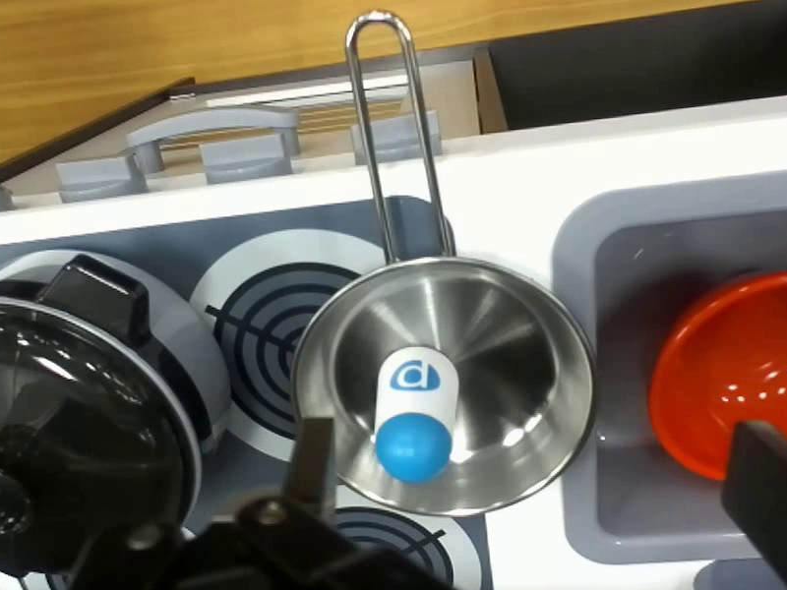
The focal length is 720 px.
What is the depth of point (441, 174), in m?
0.269
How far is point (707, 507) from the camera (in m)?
0.349
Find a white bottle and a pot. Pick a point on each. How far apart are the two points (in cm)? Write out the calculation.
White bottle: at (415, 409), depth ≈ 26.4 cm
Pot: at (48, 386), depth ≈ 24.6 cm
Gap across the image ≈ 12.6 cm
Depth gap = 26.4 − 24.6 = 1.8 cm
Distance = √(gap across the image² + depth gap²) = √(12.6² + 1.8²) = 12.7 cm
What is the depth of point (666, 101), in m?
0.674
